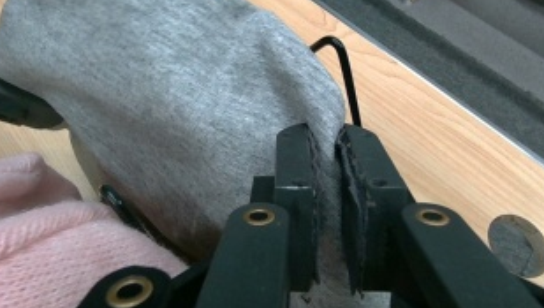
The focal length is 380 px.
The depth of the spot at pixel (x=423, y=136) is 0.335 metres.
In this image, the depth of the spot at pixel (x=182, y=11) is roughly 0.145 metres.
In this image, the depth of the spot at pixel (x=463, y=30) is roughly 1.277 metres.
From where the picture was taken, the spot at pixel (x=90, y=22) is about 0.144 metres away.
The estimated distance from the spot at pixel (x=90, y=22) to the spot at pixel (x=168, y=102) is 0.053 metres.
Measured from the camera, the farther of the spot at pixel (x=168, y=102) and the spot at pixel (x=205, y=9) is the spot at pixel (x=205, y=9).
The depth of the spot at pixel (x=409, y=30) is 1.260 metres.
